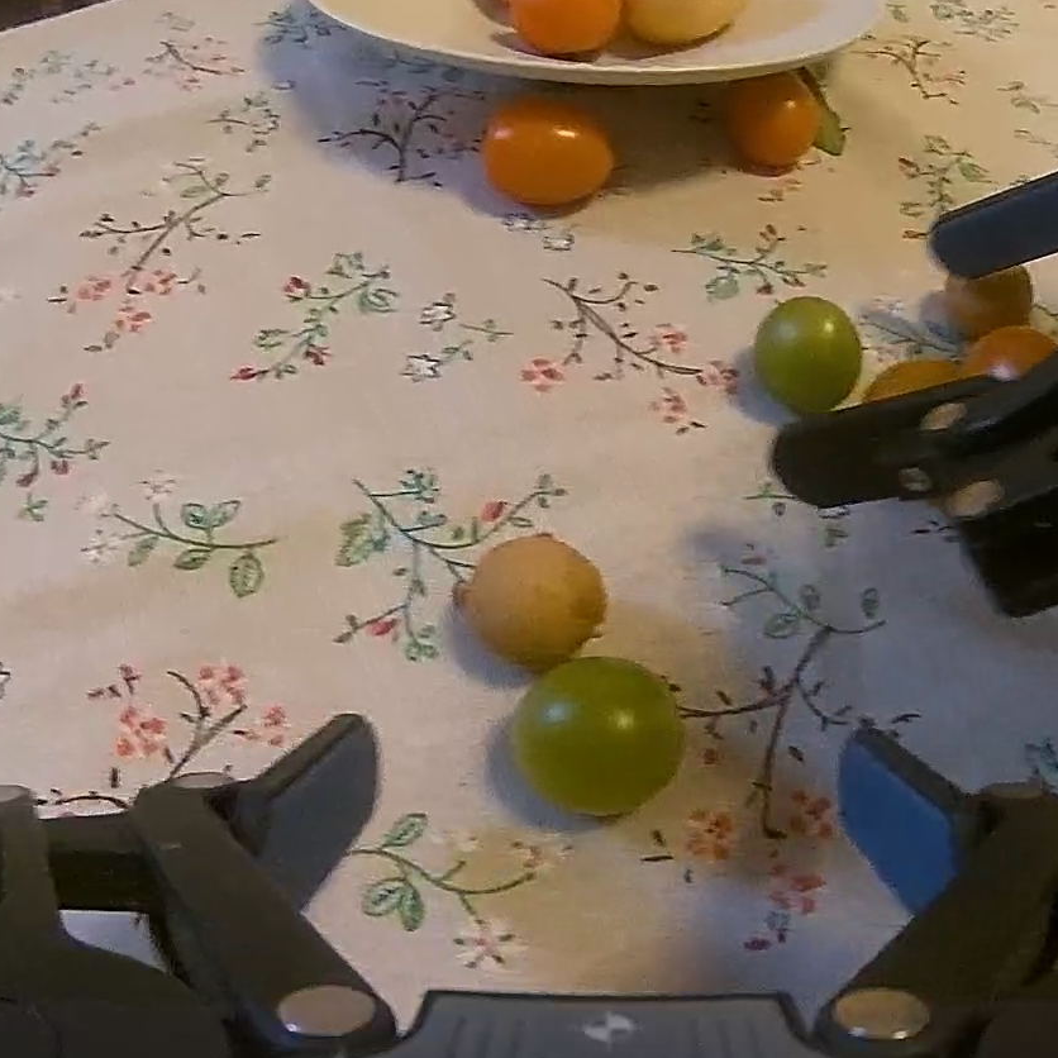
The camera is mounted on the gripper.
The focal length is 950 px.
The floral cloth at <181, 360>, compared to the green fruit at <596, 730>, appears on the left side in the image.
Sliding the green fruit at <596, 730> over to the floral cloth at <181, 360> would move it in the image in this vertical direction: up.
